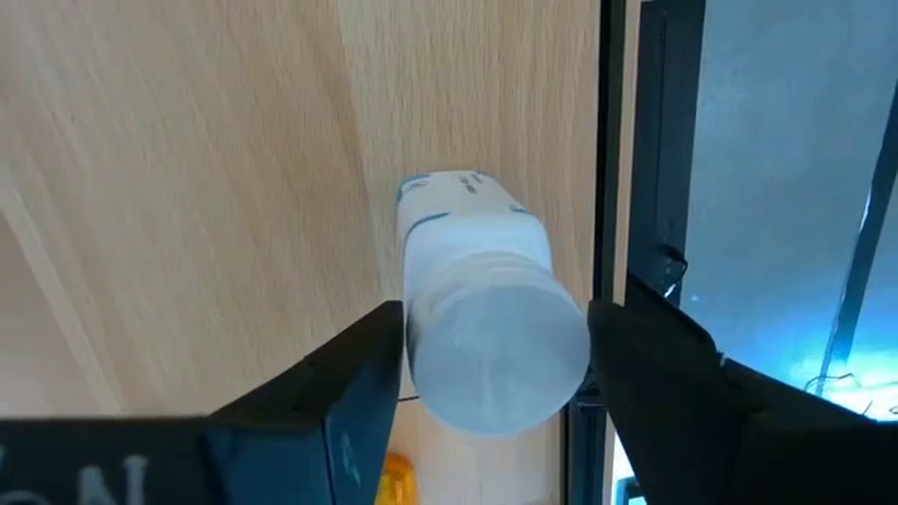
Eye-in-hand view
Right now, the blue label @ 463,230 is 2.4 cm from the gripper tips.
